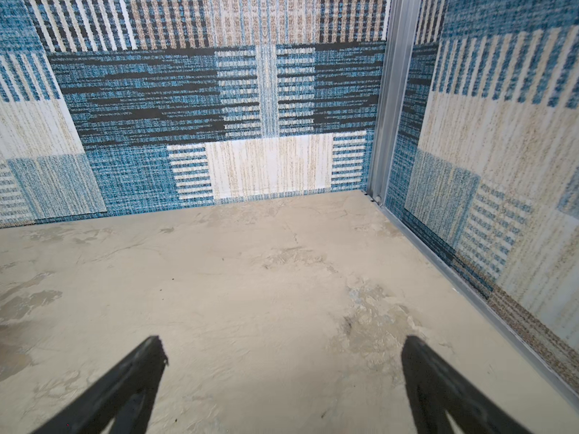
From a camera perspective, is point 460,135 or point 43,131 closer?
point 460,135

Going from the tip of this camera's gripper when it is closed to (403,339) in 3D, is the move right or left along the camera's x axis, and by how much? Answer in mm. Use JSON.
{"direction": "right", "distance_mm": 114}

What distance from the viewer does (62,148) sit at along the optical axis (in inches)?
16.69

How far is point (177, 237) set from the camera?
0.388 meters

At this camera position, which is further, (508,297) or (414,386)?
(508,297)

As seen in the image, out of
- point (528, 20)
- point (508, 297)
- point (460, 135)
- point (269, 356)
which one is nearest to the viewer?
point (269, 356)

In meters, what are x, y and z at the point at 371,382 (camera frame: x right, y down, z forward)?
(0.069, 0.132, 0.212)

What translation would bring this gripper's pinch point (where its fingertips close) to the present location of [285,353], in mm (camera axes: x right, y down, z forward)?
(-1, 72, 138)

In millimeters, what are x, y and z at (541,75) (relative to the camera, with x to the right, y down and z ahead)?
(248, -131, 246)

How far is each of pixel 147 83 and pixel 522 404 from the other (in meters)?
0.586

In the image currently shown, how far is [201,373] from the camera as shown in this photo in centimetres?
21.8

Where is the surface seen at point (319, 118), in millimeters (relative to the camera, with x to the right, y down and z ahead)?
(58, -181, 481)

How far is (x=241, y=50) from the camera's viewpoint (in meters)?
0.408

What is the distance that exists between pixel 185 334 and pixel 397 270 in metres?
0.262

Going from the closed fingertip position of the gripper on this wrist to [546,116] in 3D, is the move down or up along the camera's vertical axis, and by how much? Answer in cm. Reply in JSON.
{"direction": "up", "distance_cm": 14.1}

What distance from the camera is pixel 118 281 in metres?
0.312

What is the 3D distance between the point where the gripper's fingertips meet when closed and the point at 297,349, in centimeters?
15.7

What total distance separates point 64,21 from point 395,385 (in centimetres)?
60.1

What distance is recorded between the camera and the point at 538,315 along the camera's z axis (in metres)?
0.275

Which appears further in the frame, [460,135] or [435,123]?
[435,123]

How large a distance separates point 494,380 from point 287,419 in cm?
17.6

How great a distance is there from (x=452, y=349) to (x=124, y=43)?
1.882 feet

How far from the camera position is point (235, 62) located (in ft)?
1.358

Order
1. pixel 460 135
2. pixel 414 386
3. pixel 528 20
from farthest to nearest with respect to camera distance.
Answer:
pixel 460 135 → pixel 528 20 → pixel 414 386

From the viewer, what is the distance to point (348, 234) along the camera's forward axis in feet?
1.280

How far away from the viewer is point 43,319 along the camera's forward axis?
0.264m

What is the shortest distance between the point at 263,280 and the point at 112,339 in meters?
0.165
